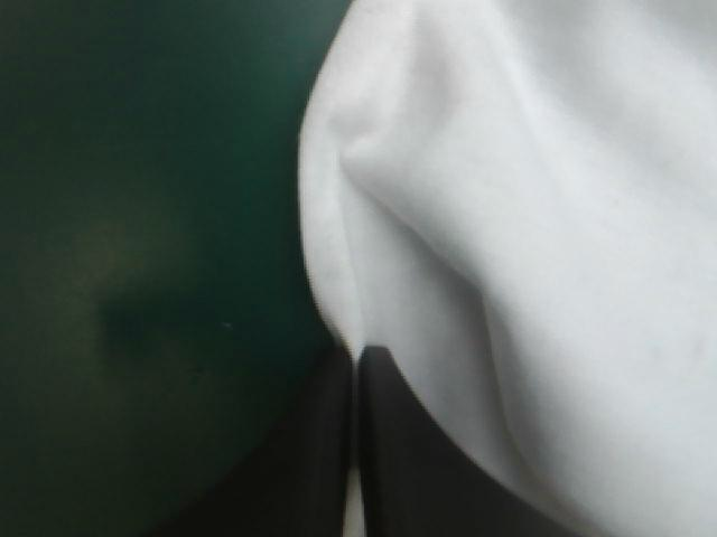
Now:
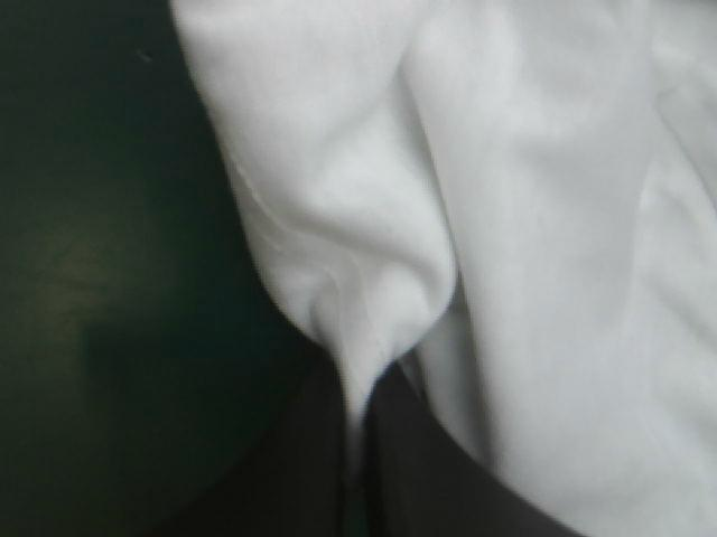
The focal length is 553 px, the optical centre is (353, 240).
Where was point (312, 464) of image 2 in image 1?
on the gripper
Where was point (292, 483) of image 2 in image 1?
on the gripper
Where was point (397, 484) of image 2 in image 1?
on the gripper
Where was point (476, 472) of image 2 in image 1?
on the gripper
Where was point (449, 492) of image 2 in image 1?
on the gripper
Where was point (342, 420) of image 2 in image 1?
on the gripper
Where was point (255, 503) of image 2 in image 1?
on the gripper
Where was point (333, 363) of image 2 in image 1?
on the gripper
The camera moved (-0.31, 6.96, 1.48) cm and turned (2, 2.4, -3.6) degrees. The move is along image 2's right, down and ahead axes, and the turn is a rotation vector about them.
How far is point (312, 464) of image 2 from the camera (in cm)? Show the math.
In image 1: it moves with the camera, so can't triangulate
Depth ≈ 7.4 cm
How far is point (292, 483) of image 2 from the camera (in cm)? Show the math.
In image 1: it moves with the camera, so can't triangulate
Depth ≈ 6.9 cm
